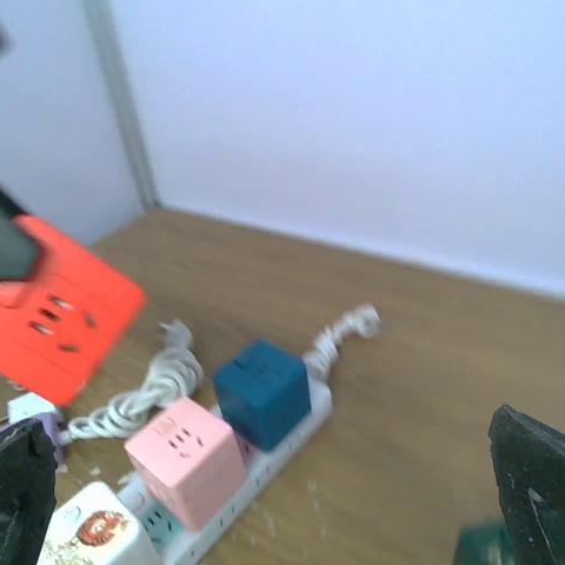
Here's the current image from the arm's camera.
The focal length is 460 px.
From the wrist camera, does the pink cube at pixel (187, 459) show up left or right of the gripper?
Aligning the TCP with the pink cube at pixel (187, 459) requires a shift to the left.

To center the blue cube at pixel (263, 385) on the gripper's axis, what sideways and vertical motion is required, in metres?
The sideways and vertical offset from the gripper's axis to the blue cube at pixel (263, 385) is 0.007 metres left and 0.160 metres down.

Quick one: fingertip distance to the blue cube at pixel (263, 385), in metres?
The distance from the fingertips to the blue cube at pixel (263, 385) is 0.271 metres.

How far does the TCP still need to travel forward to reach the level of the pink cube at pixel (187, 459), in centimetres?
Along the gripper's pointing direction, the pink cube at pixel (187, 459) lies ahead of the fingertips by 15.6 centimetres.

